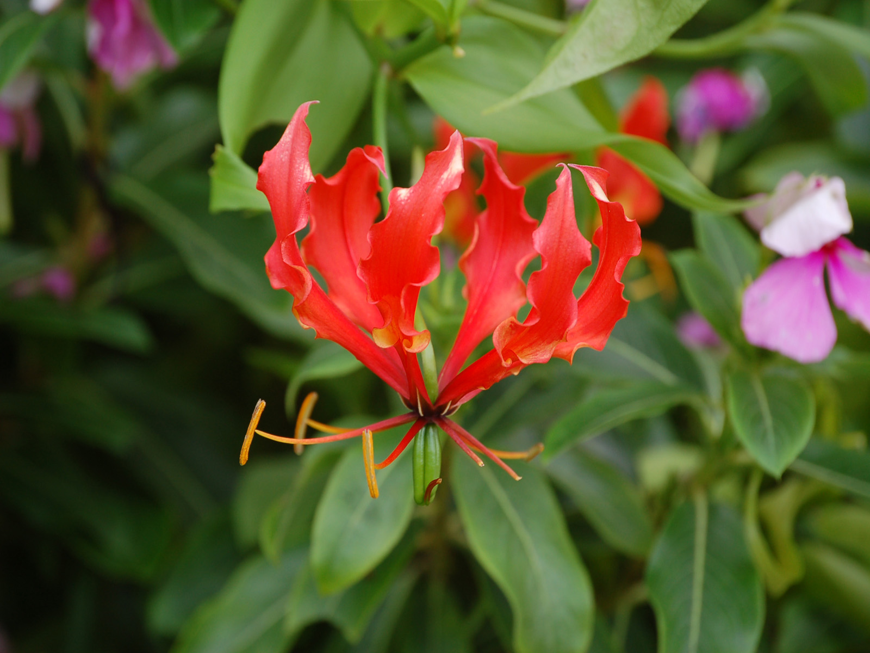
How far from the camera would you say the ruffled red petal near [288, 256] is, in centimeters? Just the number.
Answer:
19.3
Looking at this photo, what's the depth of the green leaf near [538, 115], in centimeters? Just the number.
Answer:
24.5
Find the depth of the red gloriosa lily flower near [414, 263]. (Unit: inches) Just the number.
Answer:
7.7
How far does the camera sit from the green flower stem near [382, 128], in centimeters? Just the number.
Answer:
23.8
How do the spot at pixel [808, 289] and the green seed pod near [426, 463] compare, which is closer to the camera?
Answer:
green seed pod near [426, 463]
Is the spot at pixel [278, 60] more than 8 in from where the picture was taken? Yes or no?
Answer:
Yes.
